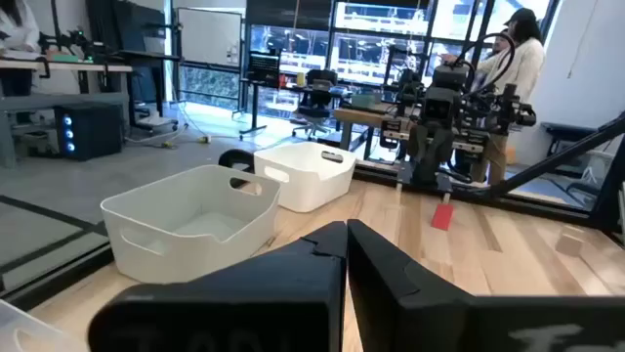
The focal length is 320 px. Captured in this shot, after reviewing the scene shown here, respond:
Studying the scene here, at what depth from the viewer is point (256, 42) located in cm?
447.8

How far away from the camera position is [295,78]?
4.090 metres

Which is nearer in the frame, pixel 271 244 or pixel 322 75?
pixel 271 244

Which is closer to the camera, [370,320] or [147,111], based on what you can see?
[370,320]

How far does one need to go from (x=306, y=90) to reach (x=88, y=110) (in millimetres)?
2173

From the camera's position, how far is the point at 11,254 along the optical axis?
156.8cm

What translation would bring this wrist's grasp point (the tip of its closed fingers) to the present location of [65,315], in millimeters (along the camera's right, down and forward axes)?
(-243, 108, 182)

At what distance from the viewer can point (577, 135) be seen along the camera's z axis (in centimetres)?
377.4

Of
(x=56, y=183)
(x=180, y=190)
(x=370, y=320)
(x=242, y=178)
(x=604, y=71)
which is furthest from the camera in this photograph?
(x=604, y=71)

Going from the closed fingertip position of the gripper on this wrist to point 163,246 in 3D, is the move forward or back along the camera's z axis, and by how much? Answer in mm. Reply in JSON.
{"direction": "forward", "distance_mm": 215}

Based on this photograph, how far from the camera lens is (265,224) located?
42.6 cm

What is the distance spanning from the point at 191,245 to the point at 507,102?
6.917ft

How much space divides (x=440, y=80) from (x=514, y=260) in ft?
1.095

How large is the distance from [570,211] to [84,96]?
3.767 meters

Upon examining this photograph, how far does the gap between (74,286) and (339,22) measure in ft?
14.758

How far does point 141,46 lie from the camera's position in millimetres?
3714

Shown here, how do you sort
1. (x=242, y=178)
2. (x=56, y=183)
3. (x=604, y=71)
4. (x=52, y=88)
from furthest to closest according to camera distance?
(x=604, y=71)
(x=52, y=88)
(x=56, y=183)
(x=242, y=178)

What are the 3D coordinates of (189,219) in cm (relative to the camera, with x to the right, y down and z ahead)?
(-19.0, 6.1, 47.8)

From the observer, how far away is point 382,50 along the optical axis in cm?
415.7

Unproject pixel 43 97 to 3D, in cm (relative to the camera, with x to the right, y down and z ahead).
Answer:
(-244.0, -73.2, 280.7)

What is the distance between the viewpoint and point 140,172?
2.726m

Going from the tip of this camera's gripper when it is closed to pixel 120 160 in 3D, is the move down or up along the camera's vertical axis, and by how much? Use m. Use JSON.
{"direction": "up", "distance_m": 0.190}

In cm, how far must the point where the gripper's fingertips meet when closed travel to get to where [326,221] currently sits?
43.5

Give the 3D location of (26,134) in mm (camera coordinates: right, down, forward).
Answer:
(-2700, -416, 2929)

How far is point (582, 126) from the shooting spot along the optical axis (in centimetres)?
371.4

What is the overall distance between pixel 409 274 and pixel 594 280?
578mm

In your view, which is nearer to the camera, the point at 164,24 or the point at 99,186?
the point at 99,186
